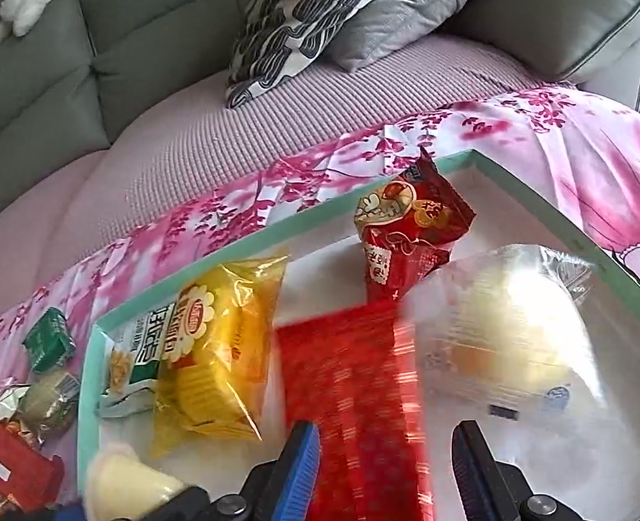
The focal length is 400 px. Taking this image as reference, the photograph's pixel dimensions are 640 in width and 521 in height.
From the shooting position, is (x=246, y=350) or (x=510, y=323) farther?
(x=246, y=350)

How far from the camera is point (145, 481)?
13.8cm

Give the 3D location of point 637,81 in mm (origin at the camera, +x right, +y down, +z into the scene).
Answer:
(453, -304, 410)

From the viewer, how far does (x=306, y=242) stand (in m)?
0.250

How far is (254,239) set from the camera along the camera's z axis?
24.5cm

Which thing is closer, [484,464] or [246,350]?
[484,464]

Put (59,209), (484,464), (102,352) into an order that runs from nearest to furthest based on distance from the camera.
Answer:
(484,464) < (102,352) < (59,209)

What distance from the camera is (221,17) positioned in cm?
76.5

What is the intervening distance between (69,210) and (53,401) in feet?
1.348

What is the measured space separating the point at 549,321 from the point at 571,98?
0.332 meters

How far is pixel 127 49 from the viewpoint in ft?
2.571

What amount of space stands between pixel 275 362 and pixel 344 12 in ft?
1.470

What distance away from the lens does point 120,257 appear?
354mm

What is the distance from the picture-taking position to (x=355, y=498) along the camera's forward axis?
125 millimetres

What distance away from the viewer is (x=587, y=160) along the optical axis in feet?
0.829

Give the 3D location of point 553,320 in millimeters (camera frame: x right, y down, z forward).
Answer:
(90, 21, 132)

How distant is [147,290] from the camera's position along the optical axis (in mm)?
247

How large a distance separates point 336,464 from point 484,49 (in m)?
0.548

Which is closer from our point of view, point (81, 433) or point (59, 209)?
point (81, 433)

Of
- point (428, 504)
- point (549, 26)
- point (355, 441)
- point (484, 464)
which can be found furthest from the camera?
point (549, 26)

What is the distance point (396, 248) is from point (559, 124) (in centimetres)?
24.3

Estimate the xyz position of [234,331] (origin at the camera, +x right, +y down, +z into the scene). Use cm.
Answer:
(-4.0, 3.2, 17.9)

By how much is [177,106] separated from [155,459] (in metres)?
0.630
